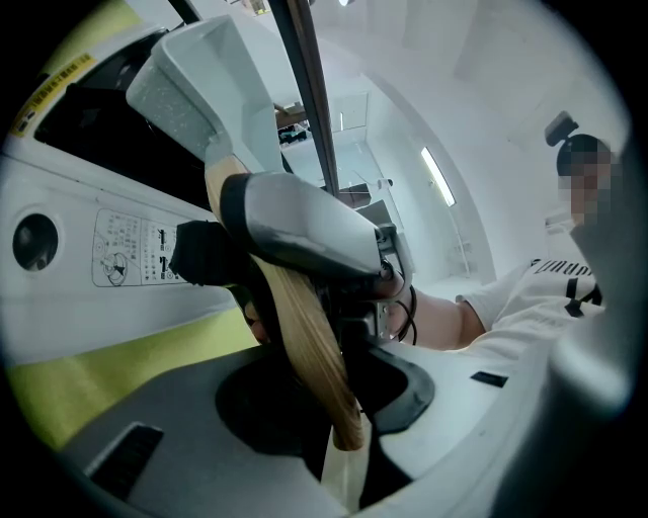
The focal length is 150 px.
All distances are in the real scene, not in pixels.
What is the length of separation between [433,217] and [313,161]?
326.4 centimetres

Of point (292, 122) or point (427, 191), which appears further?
point (427, 191)

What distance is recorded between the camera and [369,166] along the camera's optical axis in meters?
3.494

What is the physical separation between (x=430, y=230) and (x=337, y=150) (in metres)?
3.165

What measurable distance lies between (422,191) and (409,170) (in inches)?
25.77

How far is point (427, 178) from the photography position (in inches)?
108.57

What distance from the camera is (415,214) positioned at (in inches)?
127.78

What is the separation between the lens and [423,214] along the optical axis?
10.439ft

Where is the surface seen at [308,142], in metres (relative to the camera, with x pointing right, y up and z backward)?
(-0.411, 2.999, -3.334)

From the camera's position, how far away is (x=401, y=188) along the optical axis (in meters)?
3.317

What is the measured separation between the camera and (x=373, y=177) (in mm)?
3459

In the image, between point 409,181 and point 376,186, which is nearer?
point 376,186

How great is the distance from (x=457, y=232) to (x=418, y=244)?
92.3 cm

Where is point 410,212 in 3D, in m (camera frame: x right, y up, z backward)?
(2.051, 1.104, -3.279)

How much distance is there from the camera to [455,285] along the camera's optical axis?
7.521 ft

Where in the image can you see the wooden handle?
(304, 334)

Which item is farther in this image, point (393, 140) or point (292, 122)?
point (393, 140)

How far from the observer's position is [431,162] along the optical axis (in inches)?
88.61
